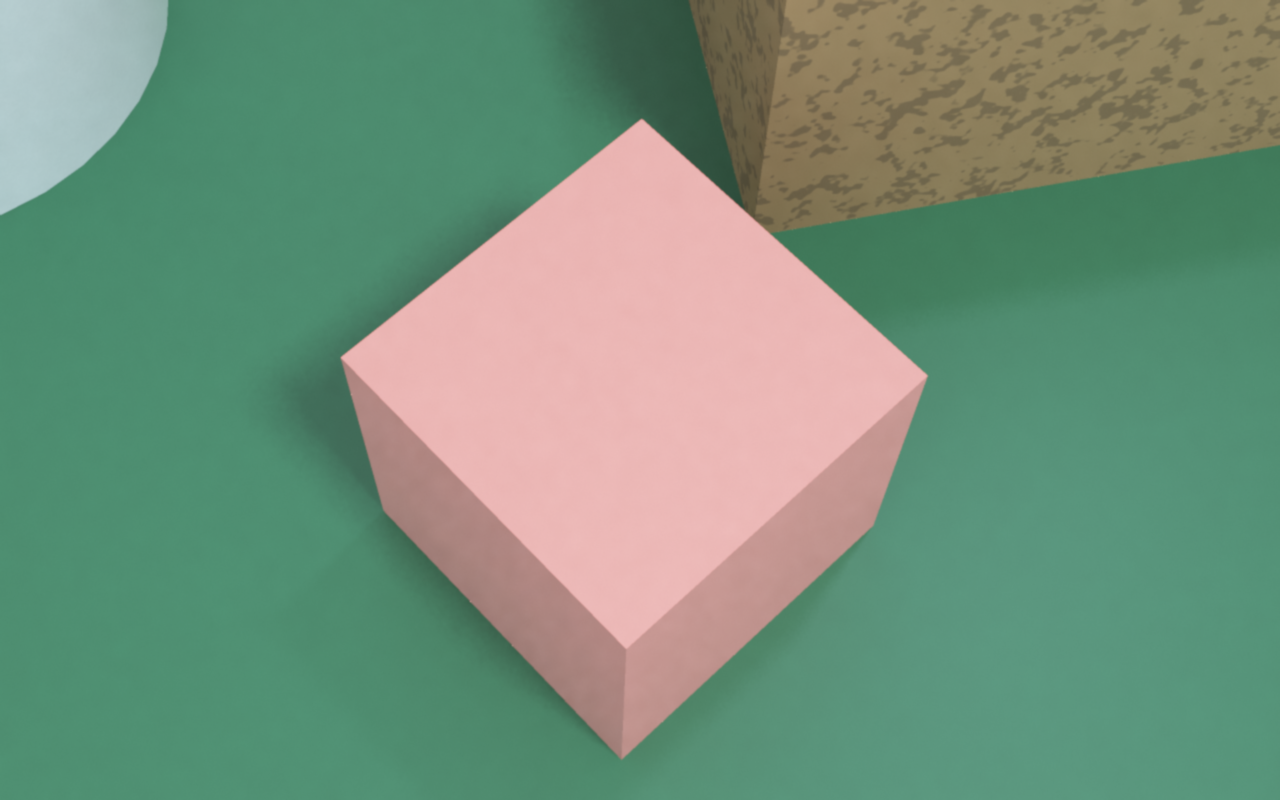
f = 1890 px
Between the surface at <1127, 121> and the cube near <631, 430>, the distance is 4.2 inches.
Looking at the cube near <631, 430> and the surface at <1127, 121>, the camera sits closer to the cube near <631, 430>.
Relative to the camera, the surface at <455, 561> sits at a depth of 10.2 inches.
A straight line from the surface at <475, 342> to the surface at <695, 410> would be 1.1 inches long.
